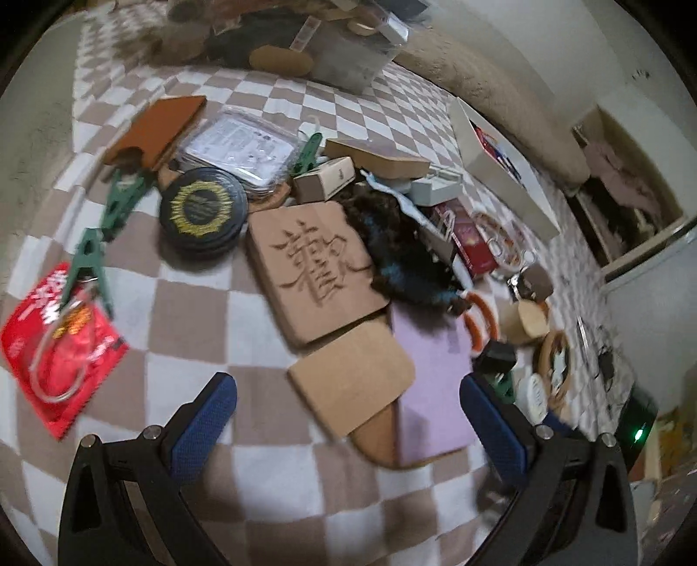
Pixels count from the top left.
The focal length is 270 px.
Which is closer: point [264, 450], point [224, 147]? point [264, 450]
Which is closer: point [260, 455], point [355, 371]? point [260, 455]
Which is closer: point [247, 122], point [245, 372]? point [245, 372]
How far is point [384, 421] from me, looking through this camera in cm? 13.0
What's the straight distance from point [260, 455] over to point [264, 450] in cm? 0.3
